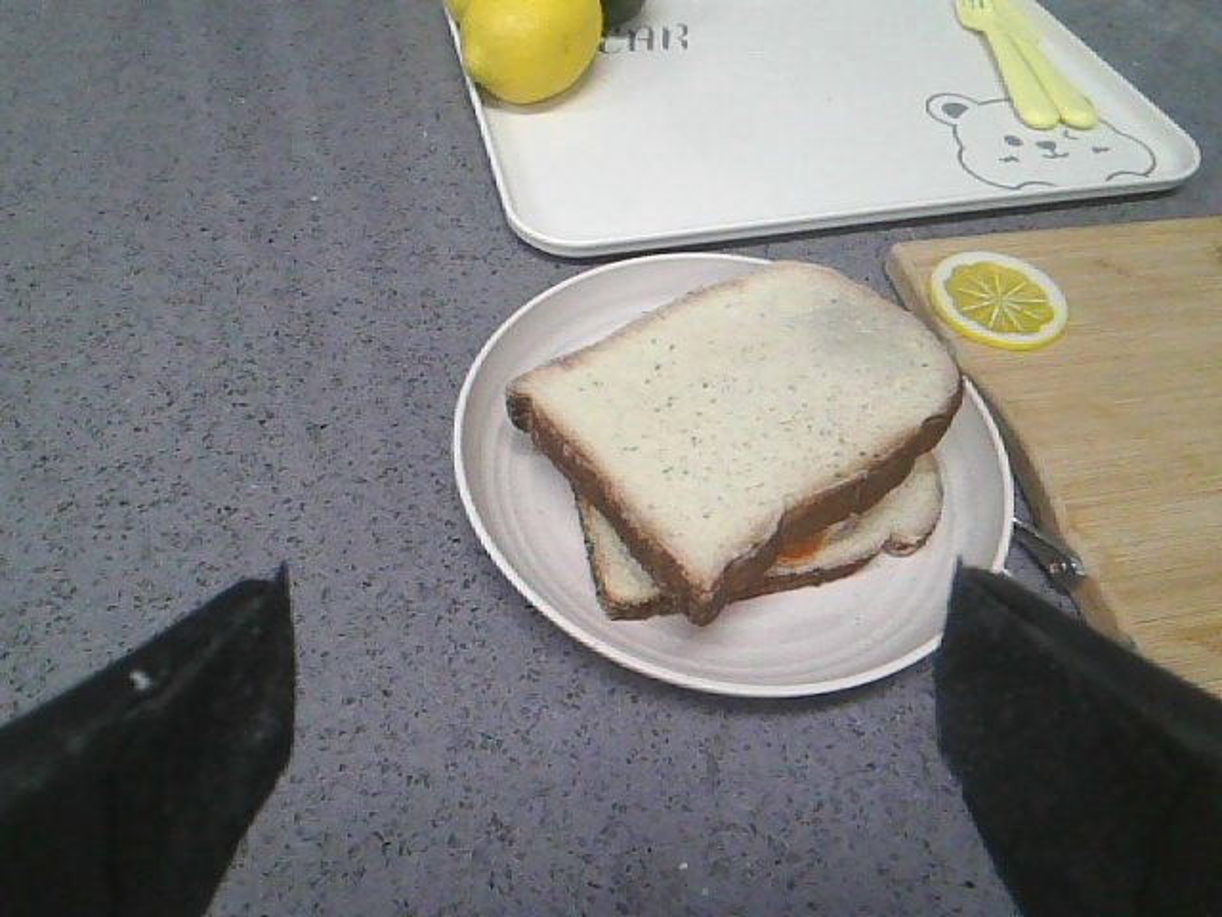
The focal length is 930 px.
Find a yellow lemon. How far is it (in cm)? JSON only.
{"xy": [995, 297], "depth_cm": 40.5}
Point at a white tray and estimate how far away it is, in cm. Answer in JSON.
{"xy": [736, 119], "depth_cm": 51.8}
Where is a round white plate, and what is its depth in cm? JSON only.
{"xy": [850, 631], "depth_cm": 31.1}
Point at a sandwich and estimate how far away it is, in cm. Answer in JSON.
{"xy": [749, 415], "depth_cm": 31.0}
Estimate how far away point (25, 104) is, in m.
0.484
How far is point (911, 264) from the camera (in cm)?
42.3
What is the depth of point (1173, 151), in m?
0.514
